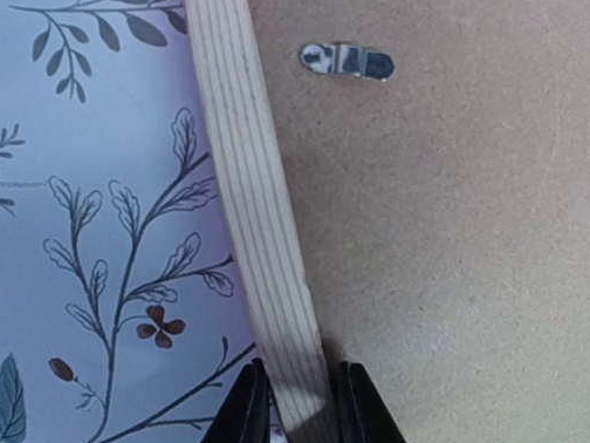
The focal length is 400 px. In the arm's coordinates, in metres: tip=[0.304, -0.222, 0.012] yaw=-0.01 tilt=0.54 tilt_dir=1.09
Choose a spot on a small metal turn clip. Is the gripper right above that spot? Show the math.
Small metal turn clip: pixel (341, 58)
Where the gripper would land: (303, 380)
Offset right in the image ≈ 0.010 m
Offset up in the image ≈ 0.083 m
Image right, in the arm's axes = (cos(yaw), sin(yaw)) = (cos(-0.01), sin(-0.01)) = (1.000, -0.010)
Image up, in the arm's axes = (-sin(yaw), cos(yaw)) = (0.010, 1.000)
Move = offset right * image right + offset up * image up = 0.010 * (1.000, -0.010) + 0.083 * (0.010, 1.000) = (0.011, 0.083) m
New position = tip + move = (0.304, -0.222) + (0.011, 0.083) = (0.315, -0.139) m
Distance to move = sqrt(0.011^2 + 0.083^2) = 0.084 m
Lined up (within 0.02 m)? 0.084 >= 0.02, so no
